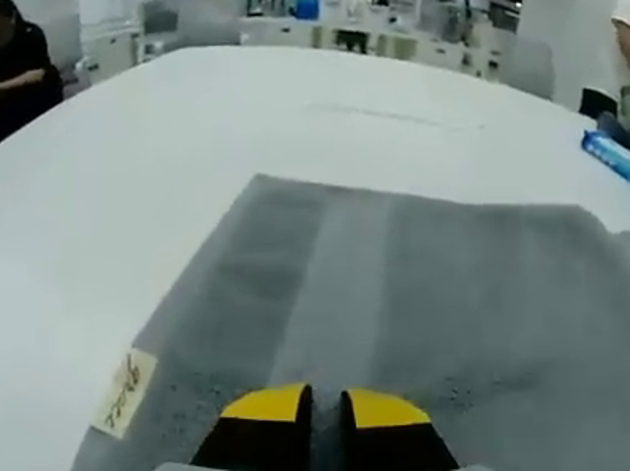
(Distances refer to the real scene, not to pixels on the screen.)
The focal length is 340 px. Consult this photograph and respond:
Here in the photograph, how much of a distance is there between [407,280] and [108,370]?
0.499 feet

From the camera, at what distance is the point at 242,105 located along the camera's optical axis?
392mm

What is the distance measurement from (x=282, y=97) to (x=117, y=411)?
1.360 feet

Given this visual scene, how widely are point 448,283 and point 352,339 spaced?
66mm

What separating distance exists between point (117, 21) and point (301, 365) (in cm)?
565.6

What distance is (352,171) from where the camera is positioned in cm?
26.6

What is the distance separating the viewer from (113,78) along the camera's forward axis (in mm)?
579

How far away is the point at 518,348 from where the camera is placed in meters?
0.135

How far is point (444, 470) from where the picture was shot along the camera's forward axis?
60 millimetres

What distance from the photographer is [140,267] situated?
0.165 meters

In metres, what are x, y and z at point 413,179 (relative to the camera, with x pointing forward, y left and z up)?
(0.265, -0.081, 0.046)

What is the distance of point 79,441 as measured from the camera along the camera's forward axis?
0.288 feet

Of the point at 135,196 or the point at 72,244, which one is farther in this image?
the point at 135,196

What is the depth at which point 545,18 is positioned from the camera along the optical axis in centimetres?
236.6

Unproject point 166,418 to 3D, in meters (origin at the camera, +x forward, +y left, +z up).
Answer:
(0.104, 0.056, -0.068)

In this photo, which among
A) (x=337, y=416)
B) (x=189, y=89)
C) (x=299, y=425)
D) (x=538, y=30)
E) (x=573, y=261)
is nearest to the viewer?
(x=299, y=425)

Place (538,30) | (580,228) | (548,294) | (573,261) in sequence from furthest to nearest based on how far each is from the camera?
(538,30) > (580,228) > (573,261) > (548,294)

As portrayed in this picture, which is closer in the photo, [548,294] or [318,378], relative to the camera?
[318,378]

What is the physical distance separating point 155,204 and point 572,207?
36.6 cm

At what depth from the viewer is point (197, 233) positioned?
0.628 feet

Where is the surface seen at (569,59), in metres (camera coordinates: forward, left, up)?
(2.126, -2.342, 1.677)

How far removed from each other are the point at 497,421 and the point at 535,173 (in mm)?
316

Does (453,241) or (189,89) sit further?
(189,89)
